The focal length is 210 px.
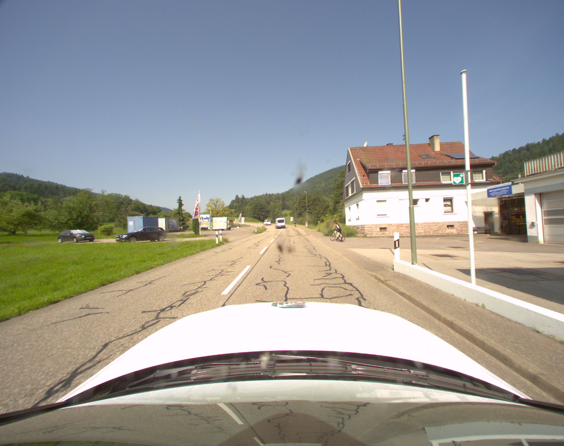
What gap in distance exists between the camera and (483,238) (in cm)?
1682

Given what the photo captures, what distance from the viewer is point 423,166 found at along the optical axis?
2089 centimetres

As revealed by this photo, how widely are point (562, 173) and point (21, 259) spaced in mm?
30539

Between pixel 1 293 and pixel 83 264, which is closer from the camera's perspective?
pixel 1 293

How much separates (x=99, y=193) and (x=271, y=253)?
5355cm

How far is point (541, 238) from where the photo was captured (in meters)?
12.8

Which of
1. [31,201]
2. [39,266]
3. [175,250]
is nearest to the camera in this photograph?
[39,266]

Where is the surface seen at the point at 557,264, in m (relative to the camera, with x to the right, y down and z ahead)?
(9.07, 1.39, 7.04)

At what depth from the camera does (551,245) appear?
11449 mm

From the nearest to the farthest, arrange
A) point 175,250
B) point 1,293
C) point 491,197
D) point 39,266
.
point 1,293 → point 39,266 → point 175,250 → point 491,197

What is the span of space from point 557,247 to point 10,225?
5542cm

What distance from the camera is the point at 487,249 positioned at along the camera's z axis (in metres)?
10.9

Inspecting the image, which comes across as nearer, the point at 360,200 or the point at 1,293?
the point at 1,293

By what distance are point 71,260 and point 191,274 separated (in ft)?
25.6

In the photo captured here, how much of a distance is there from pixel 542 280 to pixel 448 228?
59.7 feet

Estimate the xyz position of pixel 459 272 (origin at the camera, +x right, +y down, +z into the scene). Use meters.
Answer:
(5.00, 1.46, 6.09)

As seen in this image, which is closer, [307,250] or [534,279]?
[534,279]

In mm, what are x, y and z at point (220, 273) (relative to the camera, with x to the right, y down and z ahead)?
(-2050, 1609, 6637)

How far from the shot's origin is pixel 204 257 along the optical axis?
989cm

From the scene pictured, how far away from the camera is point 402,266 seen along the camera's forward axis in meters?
5.61

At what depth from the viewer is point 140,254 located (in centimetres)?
1204

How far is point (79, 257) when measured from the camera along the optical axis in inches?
463

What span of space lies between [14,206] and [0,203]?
1466mm
